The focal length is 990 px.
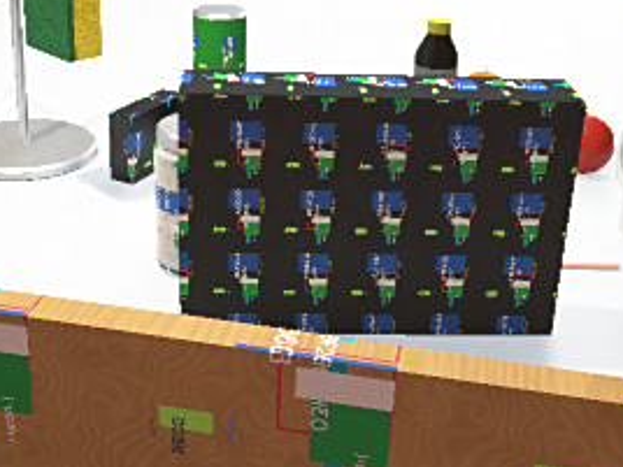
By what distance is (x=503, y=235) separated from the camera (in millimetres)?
732

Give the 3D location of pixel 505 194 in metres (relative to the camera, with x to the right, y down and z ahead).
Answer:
(0.141, -0.029, 0.717)

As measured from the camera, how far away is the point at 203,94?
67.1cm

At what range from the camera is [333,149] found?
694 mm

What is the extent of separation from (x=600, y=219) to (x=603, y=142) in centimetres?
10.7

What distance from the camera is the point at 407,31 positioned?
157.5 centimetres

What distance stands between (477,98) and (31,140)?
1.826ft

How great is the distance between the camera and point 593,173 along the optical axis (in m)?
1.07

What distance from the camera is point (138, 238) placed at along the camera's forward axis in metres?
0.89

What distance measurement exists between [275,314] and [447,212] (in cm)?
15.1

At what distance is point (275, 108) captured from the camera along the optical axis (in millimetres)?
678

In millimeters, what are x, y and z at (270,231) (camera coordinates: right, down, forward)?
(-30, -2, 721)

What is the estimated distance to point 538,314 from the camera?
30.10 inches
